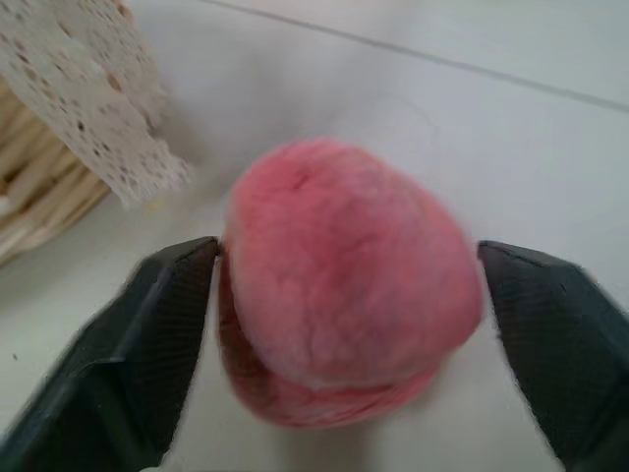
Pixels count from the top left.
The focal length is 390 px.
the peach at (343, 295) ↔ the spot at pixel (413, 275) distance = 14 mm
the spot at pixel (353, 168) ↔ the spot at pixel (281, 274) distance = 27 mm
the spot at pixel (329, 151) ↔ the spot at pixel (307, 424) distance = 59 mm
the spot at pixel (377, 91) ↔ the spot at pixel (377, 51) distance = 29 mm
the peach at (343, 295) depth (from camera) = 69 mm
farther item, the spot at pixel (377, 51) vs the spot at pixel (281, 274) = the spot at pixel (377, 51)
